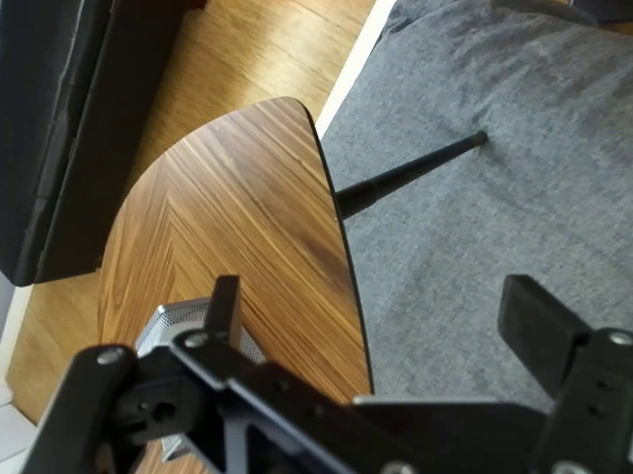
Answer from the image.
the depth at the spot at 610,428? Answer in a sentence. -> The spot at 610,428 has a depth from the camera of 3.3 inches.
Need the closer of the spot at 614,253 and the spot at 419,335 to the camera. Answer in a sentence. -> Between the spot at 614,253 and the spot at 419,335, the one more in the foreground is the spot at 614,253.
ok so the spot at 421,191 and the spot at 91,199, which one is further away from the camera in this shot
Answer in a sentence. -> As for the spot at 421,191 and the spot at 91,199, the farther away is the spot at 91,199.
what is distance of the spot at 78,145 to the camera
Answer in a sentence. -> From where the picture was taken, the spot at 78,145 is about 64.3 inches away.
Depth to the spot at 138,120, please. Answer in a sentence. -> The spot at 138,120 lies at roughly 70.6 inches from the camera.
How far is the spot at 610,428 from the spot at 614,253? Answer in a sentence. -> As the crow flies, the spot at 610,428 to the spot at 614,253 is 27.7 inches.
Give an estimate of the distance between the spot at 421,191 and the spot at 138,120. Answer in a sentence. -> The distance of the spot at 421,191 from the spot at 138,120 is about 52.2 inches.
Say how far the spot at 91,199 is from the spot at 78,145. Answer in a sentence. -> The estimated distance from the spot at 78,145 to the spot at 91,199 is 11.0 inches.
